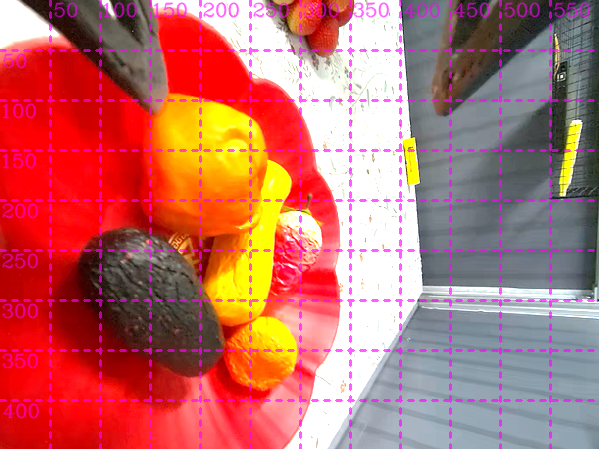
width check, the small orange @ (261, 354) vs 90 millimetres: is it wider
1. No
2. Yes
1.
